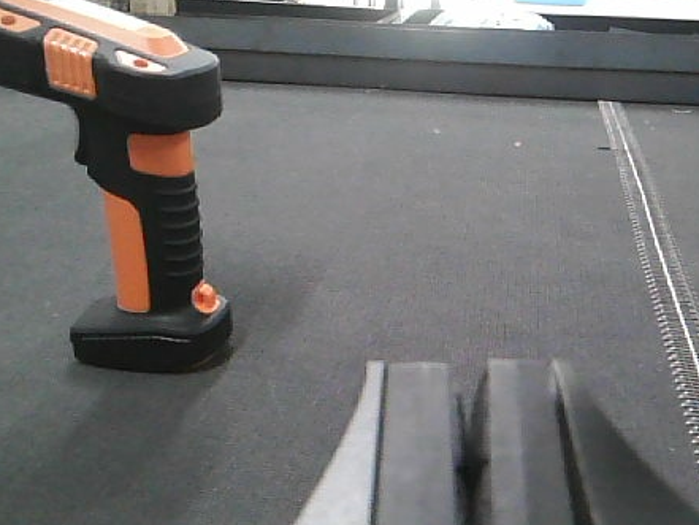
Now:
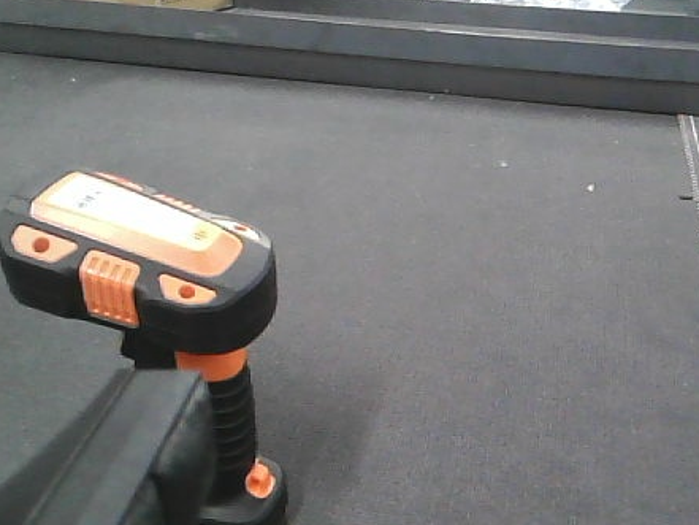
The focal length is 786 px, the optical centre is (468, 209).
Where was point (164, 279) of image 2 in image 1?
[119, 54]
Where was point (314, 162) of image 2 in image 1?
[256, 131]
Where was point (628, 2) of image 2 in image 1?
hidden
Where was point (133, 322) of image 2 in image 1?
[91, 93]
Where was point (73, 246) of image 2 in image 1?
[37, 23]
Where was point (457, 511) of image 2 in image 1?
[393, 339]
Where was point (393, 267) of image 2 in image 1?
[333, 195]
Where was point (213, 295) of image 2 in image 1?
[163, 68]
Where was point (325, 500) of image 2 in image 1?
[268, 335]
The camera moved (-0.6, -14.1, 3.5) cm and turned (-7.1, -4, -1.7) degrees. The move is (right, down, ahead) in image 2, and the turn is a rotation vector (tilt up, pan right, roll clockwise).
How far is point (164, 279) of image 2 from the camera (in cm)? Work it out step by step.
In image 1: (119, 54)
Lens distortion: small
With the camera's turn undone = (119, 54) rotated by (7.1, 4, 1.7) degrees = (179, -54)
Parallax in y = -54 - 279 = -333 px
Pixels from centre = -54 - 209 = -263 px
Depth = (focal length * move down - pixels from centre * move ahead) / parallax = (786 * (-14.1) - (-263) * 3.5) / (-333) = (-11082.6 - (-920.5)) / (-333) = -10162.1 / (-333) = 30.5 cm
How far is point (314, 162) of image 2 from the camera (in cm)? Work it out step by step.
In image 1: (256, 131)
Lens distortion: small
With the camera's turn undone = (256, 131) rotated by (7.1, 4, 1.7) degrees = (314, 27)
Parallax in y = 27 - 162 = -135 px
Pixels from centre = 27 - 209 = -182 px
Depth = (focal length * move down - pixels from centre * move ahead) / parallax = (786 * (-14.1) - (-182) * 3.5) / (-135) = (-11082.6 - (-637)) / (-135) = -10445.6 / (-135) = 77.4 cm
